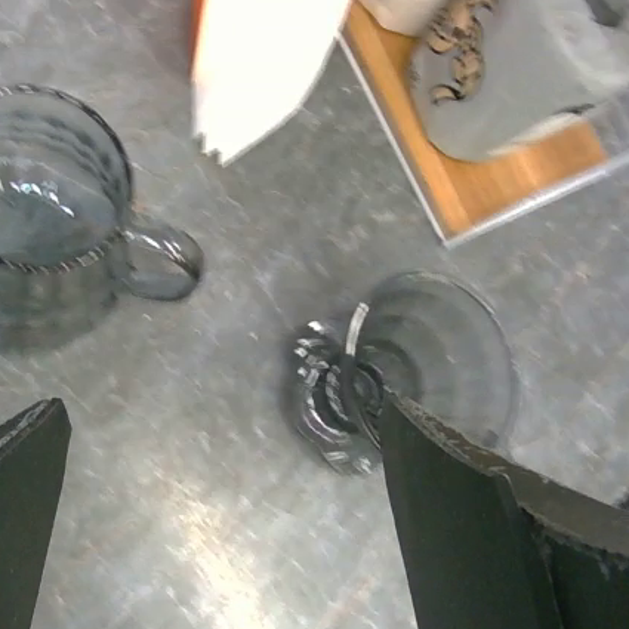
(1) distance left right from fingers to the white wedge-shaped packet @ (259, 51)? (in millimeters) Format: JSON Use signs: + is right.
Solution: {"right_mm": 18}
(2) How far in front of the end effector tip, along its axis, is the white wedge-shaped packet @ (259, 51)? (in millimeters) Format: JSON
Solution: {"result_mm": 253}
